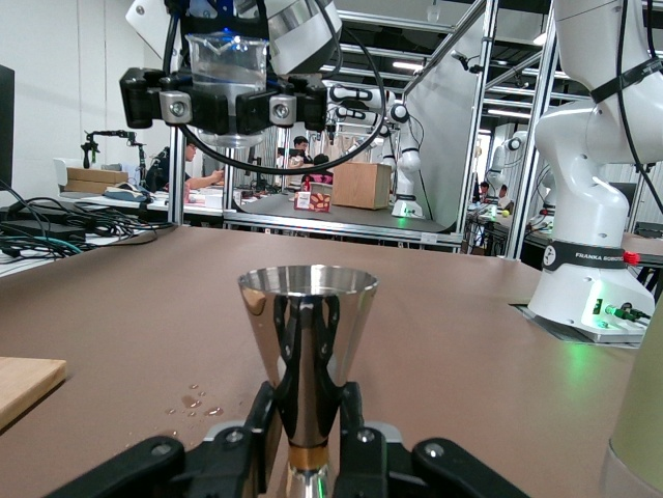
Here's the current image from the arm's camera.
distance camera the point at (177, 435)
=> Looks like 33.1 centimetres.
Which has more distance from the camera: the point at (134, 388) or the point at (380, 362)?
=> Farther: the point at (380, 362)
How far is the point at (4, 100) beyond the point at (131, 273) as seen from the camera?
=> 24.8 centimetres.
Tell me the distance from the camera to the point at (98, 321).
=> Looks like 54.1 centimetres.
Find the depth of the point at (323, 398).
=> Somewhere near 13.0 centimetres.
